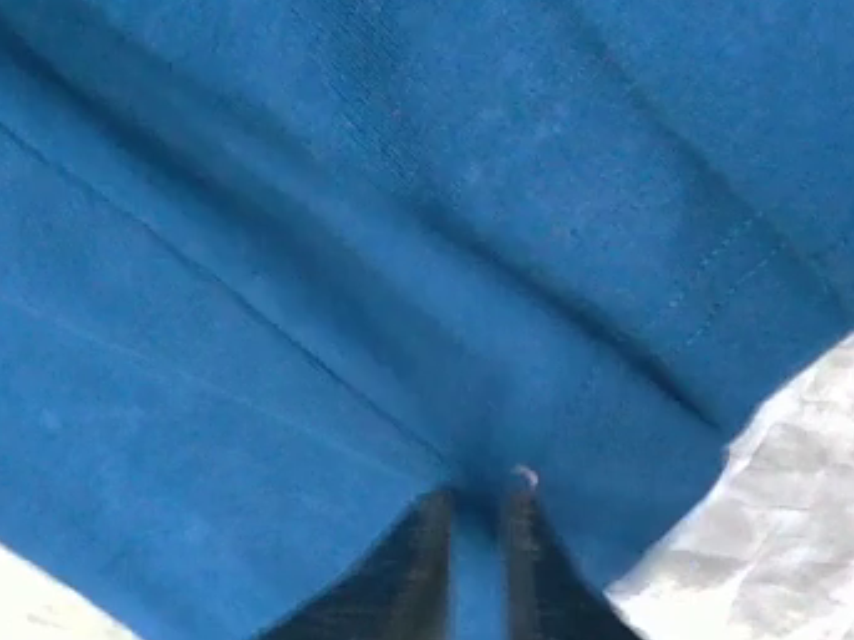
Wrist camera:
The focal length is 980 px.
Where along the depth axis is the blue cloth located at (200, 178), counting from the camera? Answer in centimetres. Reply in plain English. It's roughly 15.2 centimeters from the lens.
If you want to line up with the blue cloth, is it a left or a right move? Reply in plain English. The blue cloth? left.
